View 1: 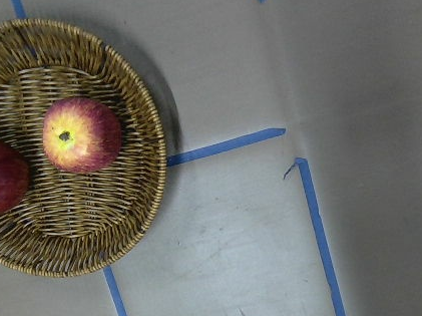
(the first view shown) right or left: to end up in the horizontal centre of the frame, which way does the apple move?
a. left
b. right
b.
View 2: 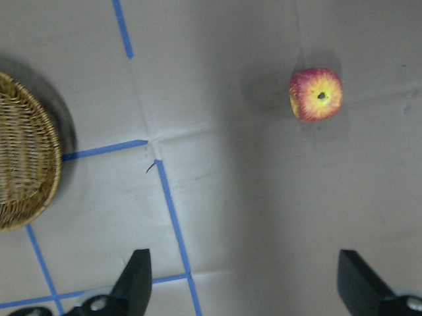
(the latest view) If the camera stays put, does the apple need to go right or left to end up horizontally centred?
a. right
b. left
b.
